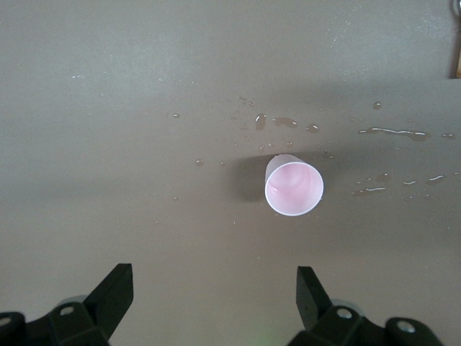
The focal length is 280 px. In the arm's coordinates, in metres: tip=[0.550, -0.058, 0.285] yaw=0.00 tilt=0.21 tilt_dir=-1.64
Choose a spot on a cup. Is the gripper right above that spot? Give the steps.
Cup: pixel (293, 186)
Going straight down, the gripper lands at: (228, 161)
Offset right in the image ~ 0.102 m
Offset up in the image ~ -0.040 m
Image right, in the arm's axes = (cos(yaw), sin(yaw)) = (cos(0.00), sin(0.00)) = (1.000, 0.000)
Image up, in the arm's axes = (-sin(yaw), cos(yaw)) = (0.000, 1.000)
Move = offset right * image right + offset up * image up = 0.102 * (1.000, 0.000) + (-0.040) * (0.000, 1.000) = (0.102, -0.040) m
Target = tip + move = (0.550, -0.058) + (0.102, -0.040) = (0.652, -0.098) m
Length of the move = sqrt(0.102**2 + (-0.040)**2) = 0.110 m
Lined up (within 0.02 m)? 0.110 >= 0.02, so no
